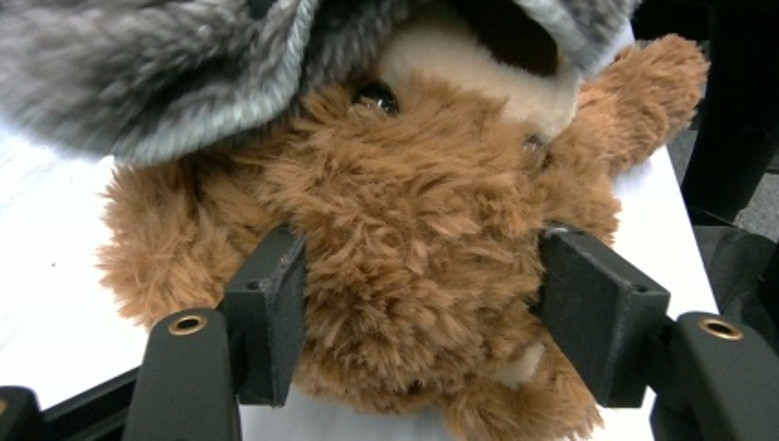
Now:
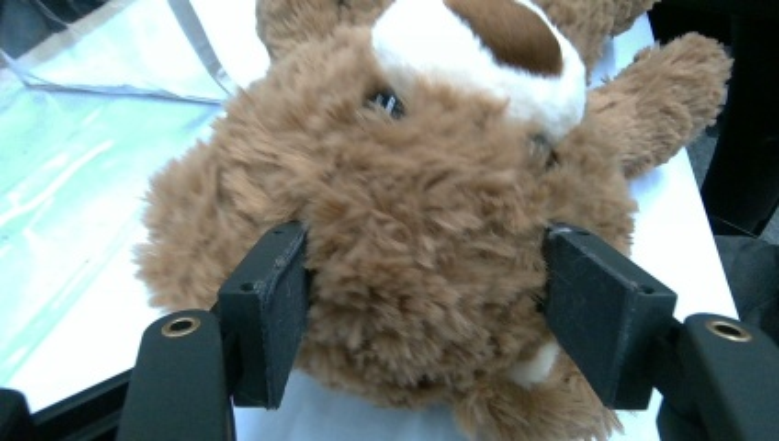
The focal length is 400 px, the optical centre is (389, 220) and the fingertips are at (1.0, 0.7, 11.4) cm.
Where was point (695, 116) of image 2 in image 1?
[672, 117]
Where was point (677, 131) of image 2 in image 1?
[653, 131]
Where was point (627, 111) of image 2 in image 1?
[607, 109]
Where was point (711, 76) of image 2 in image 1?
[689, 78]
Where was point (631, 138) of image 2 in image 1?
[609, 137]
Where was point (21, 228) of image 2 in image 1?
out of view
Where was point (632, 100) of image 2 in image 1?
[612, 98]
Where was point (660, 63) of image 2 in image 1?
[640, 63]
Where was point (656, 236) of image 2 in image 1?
[635, 229]
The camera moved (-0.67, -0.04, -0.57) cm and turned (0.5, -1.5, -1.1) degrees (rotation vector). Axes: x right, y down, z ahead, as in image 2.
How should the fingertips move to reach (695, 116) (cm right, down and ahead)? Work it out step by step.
Match in image 1: (672, 117)
Lens distortion: small
Without the rotation = (672, 117) rotated by (-0.5, 1.5, 1.1) degrees = (689, 124)
Parallax in y = 124 - 116 = 8 px, too small to triangulate
Depth ≈ 16.9 cm
Right of the camera ≈ 13.1 cm
Down from the camera ≈ -4.5 cm
From the fingertips = (right, down, depth) - fingertips = (13.1, -4.5, 16.9) - (1.0, 0.7, 11.4) = (12.1, -5.2, 5.5) cm
Between the fingers? no
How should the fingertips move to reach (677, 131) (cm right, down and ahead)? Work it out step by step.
Match in image 1: (653, 131)
Lens distortion: small
Without the rotation = (653, 131) rotated by (-0.5, 1.5, 1.1) degrees = (669, 138)
Parallax in x = 669 - 677 = -8 px, too small to triangulate
Depth ≈ 17.1 cm
Right of the camera = (x - centre x) · depth / focal length = (677 - 389) · 17.1 / 400 = 12.3 cm
Down from the camera = (y - centre y) · depth / focal length = (131 - 220) · 17.1 / 400 = -3.8 cm
From the fingertips = (right, down, depth) - fingertips = (12.3, -3.8, 17.1) - (1.0, 0.7, 11.4) = (11.3, -4.5, 5.7) cm
Between the fingers? no
